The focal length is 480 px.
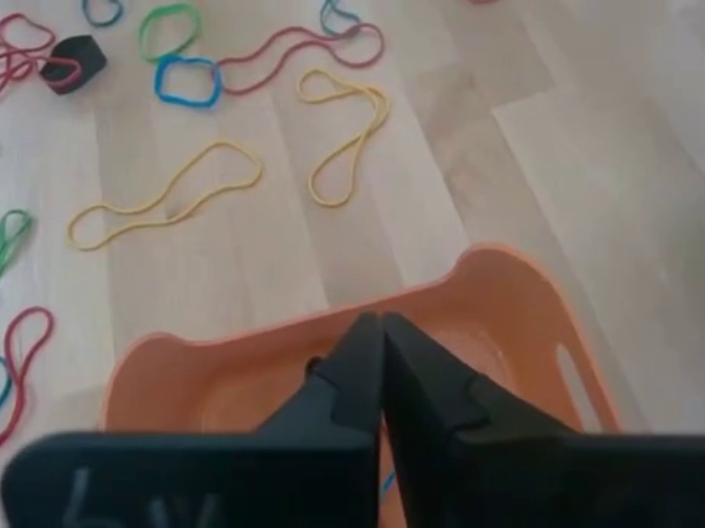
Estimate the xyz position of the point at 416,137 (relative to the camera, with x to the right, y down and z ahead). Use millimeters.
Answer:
(43, -86, 326)

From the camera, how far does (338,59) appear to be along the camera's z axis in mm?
359

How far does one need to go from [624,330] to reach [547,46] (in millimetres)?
202

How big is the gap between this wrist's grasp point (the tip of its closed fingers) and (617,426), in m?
0.13

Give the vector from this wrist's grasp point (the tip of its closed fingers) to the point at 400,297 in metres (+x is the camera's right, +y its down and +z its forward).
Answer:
(0.019, -0.001, 0.130)

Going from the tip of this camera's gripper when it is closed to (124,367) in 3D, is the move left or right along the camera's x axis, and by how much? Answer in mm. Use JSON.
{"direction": "left", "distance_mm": 107}

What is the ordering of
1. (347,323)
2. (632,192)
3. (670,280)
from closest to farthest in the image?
(347,323) → (670,280) → (632,192)

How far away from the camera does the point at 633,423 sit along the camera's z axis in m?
0.25

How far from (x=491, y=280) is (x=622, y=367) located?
0.318 ft

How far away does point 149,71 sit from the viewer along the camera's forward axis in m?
0.38

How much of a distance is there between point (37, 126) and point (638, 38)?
456mm

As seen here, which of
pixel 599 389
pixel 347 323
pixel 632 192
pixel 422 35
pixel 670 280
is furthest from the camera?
pixel 422 35

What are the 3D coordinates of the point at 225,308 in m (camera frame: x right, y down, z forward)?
(-0.081, 0.028, 0.299)

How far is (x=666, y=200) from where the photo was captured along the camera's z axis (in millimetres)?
290

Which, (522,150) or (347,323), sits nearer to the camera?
(347,323)

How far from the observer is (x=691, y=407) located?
0.821 feet

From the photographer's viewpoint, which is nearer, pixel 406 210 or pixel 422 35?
pixel 406 210

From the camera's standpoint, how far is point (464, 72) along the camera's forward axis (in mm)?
340

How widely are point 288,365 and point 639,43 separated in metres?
0.32

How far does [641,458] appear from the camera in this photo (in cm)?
3.6

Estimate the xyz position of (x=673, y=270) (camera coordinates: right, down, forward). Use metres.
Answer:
(0.178, 0.004, 0.275)

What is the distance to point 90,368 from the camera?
29.5 centimetres

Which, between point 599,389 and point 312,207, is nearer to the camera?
point 599,389

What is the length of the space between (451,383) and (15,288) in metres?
0.36

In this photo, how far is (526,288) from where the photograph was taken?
21.4 cm

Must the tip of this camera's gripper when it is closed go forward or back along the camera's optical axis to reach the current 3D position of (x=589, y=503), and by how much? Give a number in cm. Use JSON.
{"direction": "back", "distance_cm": 7.3}

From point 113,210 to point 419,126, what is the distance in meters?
0.23
